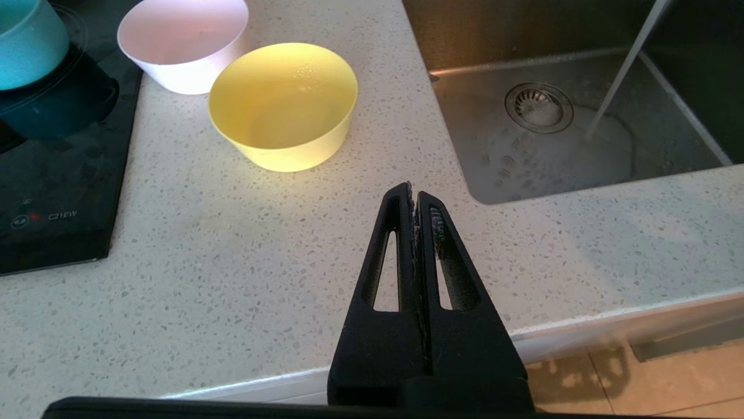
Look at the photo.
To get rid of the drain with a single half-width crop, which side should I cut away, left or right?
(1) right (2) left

(1)

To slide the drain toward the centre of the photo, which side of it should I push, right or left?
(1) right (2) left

(1)

